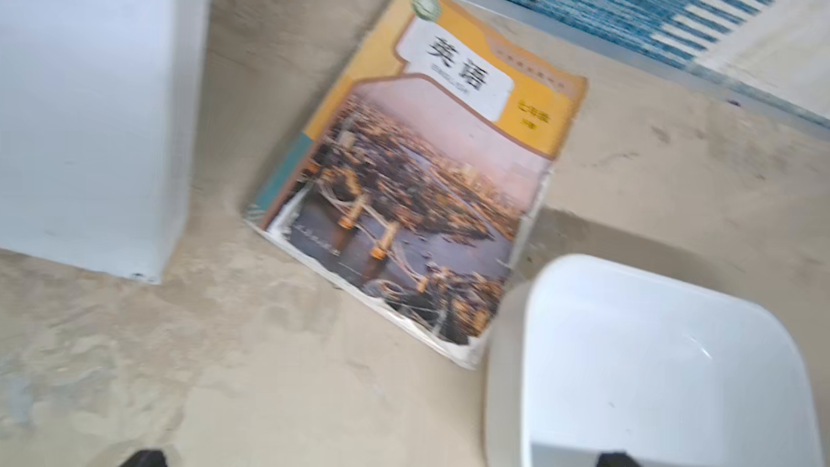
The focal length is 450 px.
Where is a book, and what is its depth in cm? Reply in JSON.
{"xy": [403, 191], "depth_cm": 31.9}
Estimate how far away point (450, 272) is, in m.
0.32
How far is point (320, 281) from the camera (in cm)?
29.7
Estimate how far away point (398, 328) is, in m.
0.31
